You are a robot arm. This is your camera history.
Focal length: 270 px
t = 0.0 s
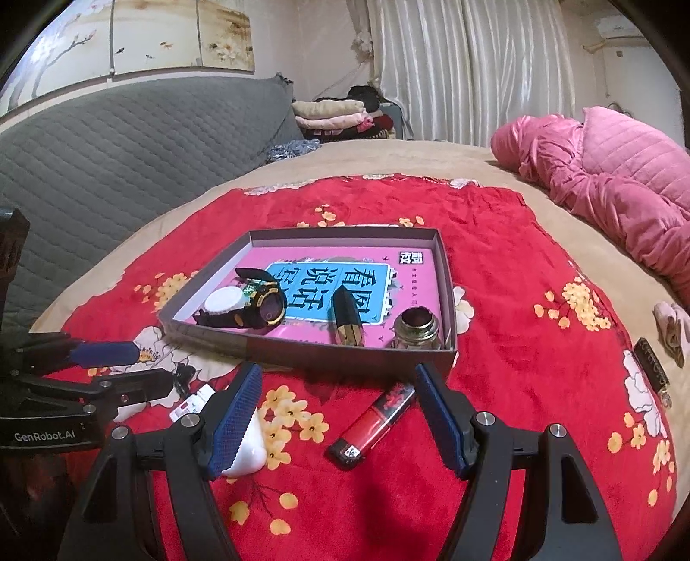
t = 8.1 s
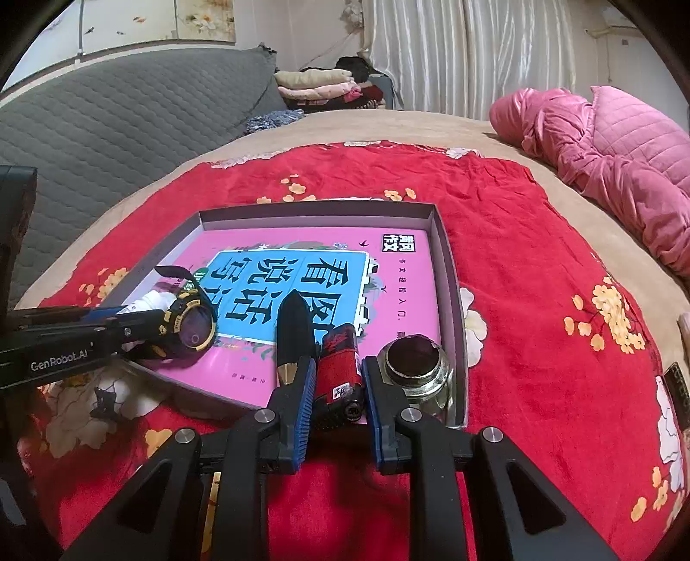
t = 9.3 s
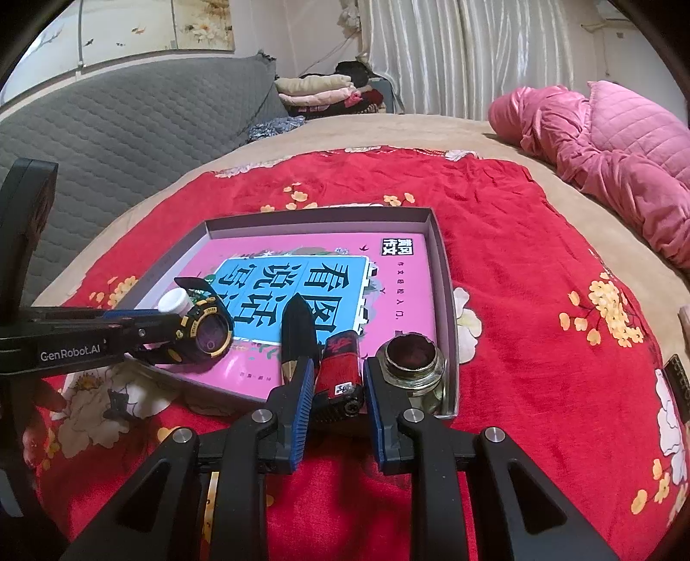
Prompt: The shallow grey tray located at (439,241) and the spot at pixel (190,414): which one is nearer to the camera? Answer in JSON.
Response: {"answer": "spot at pixel (190,414)"}

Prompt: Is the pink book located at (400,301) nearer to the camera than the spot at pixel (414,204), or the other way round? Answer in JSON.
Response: {"answer": "pink book located at (400,301)"}

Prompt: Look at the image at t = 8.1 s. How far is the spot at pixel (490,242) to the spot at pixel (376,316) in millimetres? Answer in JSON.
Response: {"answer_mm": 165}

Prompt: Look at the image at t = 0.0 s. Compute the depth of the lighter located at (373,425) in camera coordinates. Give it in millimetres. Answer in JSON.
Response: {"answer_mm": 167}

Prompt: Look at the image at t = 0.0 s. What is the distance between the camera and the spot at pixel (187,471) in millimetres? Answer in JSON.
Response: {"answer_mm": 49}

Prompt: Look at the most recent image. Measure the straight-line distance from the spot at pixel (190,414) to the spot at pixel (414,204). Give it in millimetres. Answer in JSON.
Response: {"answer_mm": 354}

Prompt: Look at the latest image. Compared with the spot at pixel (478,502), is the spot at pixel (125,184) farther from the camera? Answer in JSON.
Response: {"answer": true}

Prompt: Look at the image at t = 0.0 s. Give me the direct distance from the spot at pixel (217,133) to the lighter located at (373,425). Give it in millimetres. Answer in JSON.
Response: {"answer_mm": 1278}

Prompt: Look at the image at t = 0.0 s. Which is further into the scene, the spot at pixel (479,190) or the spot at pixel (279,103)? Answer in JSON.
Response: {"answer": "spot at pixel (279,103)"}

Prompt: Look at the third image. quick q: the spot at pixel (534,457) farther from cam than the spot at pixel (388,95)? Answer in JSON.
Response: {"answer": false}

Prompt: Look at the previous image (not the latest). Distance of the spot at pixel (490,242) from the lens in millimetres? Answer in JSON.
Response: {"answer_mm": 249}

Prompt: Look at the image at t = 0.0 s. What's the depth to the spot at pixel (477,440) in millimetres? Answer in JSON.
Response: {"answer_mm": 66}

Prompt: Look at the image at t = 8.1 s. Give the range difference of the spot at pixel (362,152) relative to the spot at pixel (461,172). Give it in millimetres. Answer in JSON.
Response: {"answer_mm": 85}

